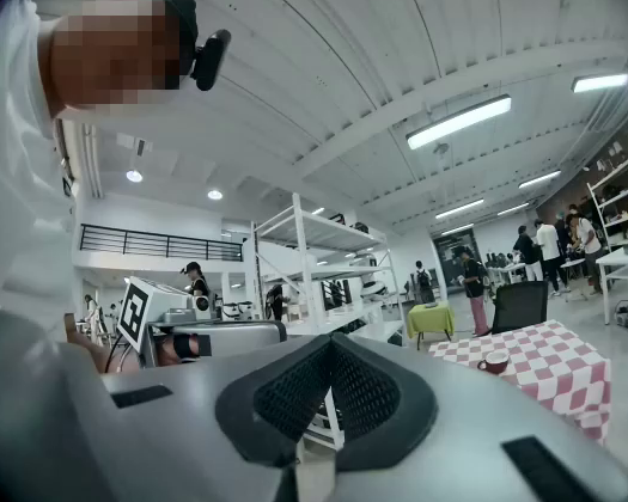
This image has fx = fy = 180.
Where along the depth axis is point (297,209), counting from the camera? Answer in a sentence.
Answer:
In this image, the depth of point (297,209) is roughly 1.30 meters.
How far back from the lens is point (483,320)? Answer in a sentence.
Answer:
The depth at point (483,320) is 2.07 meters.
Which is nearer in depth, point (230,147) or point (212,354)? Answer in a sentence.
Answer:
Comparing how far point (230,147) and point (212,354) are from the camera, the nearer is point (212,354).
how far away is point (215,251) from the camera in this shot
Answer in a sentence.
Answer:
In camera coordinates, point (215,251) has a depth of 6.87 meters.
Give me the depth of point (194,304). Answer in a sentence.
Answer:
Point (194,304) has a depth from the camera of 0.21 meters.
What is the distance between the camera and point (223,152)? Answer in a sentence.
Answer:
The distance from the camera to point (223,152) is 1.66 meters.
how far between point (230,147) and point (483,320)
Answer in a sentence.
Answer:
The 3D distance between point (230,147) and point (483,320) comes to 4.26 meters.
